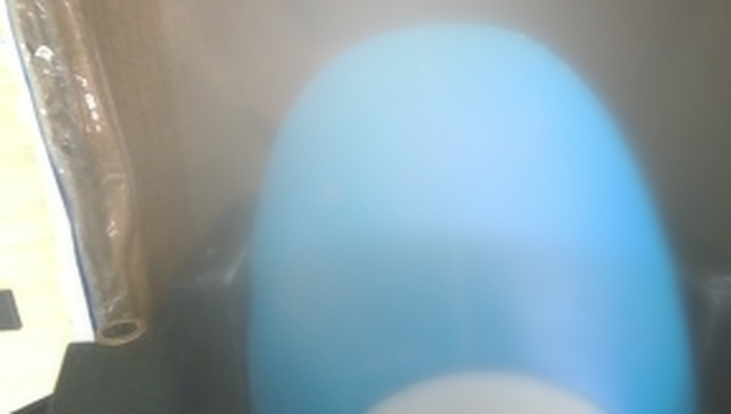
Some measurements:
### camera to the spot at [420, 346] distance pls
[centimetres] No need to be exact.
6 cm

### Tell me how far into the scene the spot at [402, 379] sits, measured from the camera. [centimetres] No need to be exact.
6 cm

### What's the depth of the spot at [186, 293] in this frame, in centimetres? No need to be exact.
7 cm

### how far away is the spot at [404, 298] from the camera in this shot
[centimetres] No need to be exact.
6 cm

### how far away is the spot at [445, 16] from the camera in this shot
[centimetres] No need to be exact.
21 cm

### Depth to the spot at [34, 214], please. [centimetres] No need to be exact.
27 cm

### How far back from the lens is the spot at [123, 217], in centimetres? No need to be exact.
6 cm

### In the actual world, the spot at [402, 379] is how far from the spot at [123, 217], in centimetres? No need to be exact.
4 cm

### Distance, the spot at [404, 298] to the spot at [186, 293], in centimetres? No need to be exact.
3 cm

